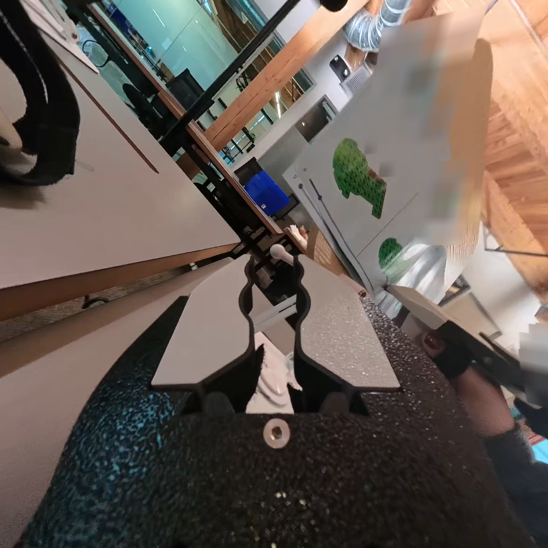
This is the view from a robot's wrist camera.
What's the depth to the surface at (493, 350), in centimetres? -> ~18.4 centimetres
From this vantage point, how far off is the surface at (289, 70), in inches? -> ~86.6 inches
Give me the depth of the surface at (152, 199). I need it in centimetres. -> ~28.5 centimetres
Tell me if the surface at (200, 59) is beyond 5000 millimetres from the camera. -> Nope
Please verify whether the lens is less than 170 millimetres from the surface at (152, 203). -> Nope
